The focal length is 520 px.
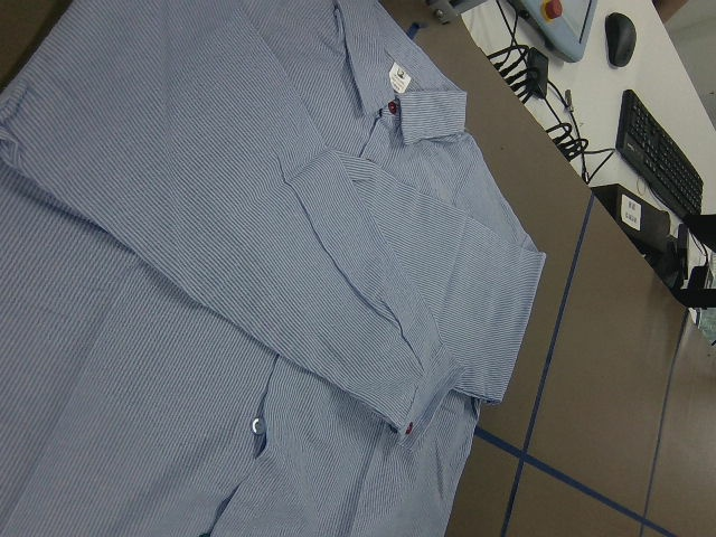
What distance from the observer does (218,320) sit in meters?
0.40

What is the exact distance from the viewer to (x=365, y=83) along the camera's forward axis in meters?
0.49

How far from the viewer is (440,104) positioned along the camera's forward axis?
1.825 ft

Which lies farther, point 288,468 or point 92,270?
point 288,468

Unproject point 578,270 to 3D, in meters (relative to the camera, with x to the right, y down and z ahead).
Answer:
(0.321, -0.002, 0.759)

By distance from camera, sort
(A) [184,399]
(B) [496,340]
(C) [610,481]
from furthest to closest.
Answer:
(C) [610,481], (B) [496,340], (A) [184,399]

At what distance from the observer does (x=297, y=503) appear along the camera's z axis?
436 mm

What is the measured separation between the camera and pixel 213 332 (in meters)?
0.40

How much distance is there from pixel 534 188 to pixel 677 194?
76.3cm

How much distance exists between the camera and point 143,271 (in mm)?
363

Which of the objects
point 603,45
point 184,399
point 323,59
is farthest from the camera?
point 603,45

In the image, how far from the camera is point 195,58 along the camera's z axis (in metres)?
0.39

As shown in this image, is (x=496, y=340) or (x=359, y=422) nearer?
(x=359, y=422)

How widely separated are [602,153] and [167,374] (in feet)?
3.16

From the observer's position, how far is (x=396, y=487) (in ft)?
1.67

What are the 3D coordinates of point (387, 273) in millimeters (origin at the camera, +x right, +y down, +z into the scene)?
(28, 2, 509)

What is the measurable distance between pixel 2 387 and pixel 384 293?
311 millimetres

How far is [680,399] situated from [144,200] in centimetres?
104.6

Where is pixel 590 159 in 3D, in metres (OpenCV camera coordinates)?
(0.446, -0.216, 1.003)

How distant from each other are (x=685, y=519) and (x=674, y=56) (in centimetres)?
107.9

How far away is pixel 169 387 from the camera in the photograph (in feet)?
1.22

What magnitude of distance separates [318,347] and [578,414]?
48.3 centimetres

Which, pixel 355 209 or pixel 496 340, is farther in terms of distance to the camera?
pixel 496 340
